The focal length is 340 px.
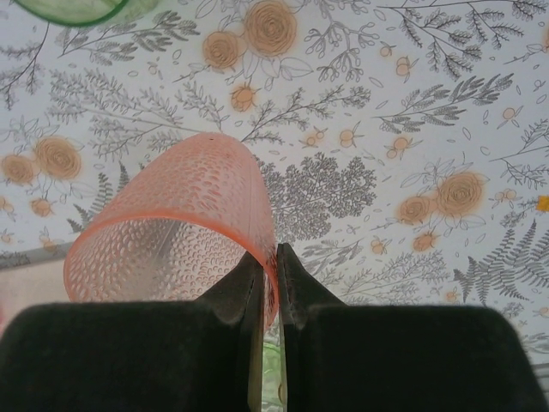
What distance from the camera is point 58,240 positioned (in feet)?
1.100

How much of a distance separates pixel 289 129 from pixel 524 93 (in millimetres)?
192

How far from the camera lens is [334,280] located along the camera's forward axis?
0.353 m

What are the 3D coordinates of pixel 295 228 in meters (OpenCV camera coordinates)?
(0.019, 0.023, 0.327)

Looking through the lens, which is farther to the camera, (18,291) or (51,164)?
(18,291)

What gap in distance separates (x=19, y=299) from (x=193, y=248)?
31.2 centimetres

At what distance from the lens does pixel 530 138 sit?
0.942 ft

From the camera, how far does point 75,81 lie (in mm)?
269

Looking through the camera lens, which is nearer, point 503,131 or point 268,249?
point 268,249

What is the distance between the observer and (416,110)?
0.910 feet

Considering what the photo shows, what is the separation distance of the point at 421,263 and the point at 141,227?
287 mm

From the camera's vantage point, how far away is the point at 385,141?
289mm

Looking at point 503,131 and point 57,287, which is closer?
point 503,131

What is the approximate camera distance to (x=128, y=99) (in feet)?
0.905

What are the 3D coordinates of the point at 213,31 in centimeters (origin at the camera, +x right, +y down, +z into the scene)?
(-4.8, -13.1, 25.3)

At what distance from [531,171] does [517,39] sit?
0.116 m

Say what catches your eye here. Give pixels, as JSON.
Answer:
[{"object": "pink glass", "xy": [171, 224]}]

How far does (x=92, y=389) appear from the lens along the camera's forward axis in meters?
0.030
